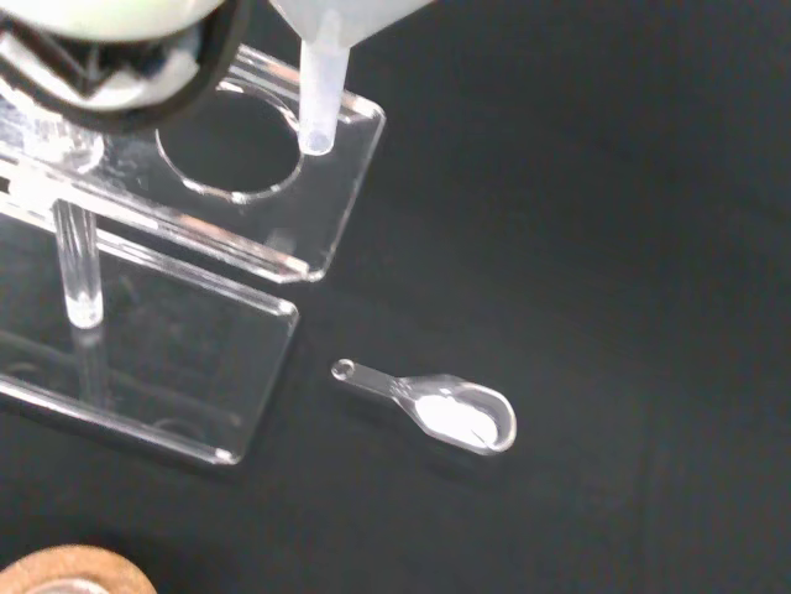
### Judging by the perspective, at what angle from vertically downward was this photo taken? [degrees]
32

